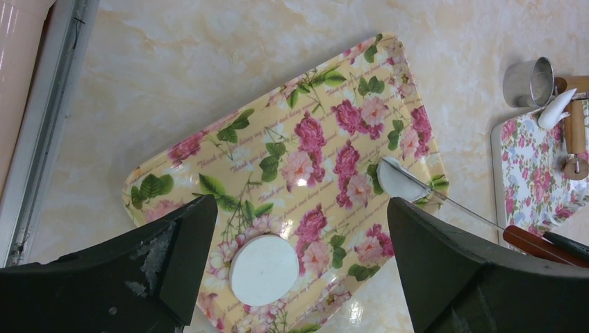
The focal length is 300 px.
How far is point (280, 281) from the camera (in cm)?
26.9
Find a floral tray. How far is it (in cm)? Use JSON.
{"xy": [283, 159], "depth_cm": 26.7}
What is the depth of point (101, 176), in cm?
20.4
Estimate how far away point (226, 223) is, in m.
0.245
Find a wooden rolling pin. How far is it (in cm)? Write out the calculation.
Location: (571, 125)
Edge pixels: (576, 100), (576, 180)
Size in pixels = 180 - 100 = 80 px
Physical size: about 14.1 cm
Depth = focal length * physical size / size in pixels = 300 * 14.1 / 80 = 52.9 cm
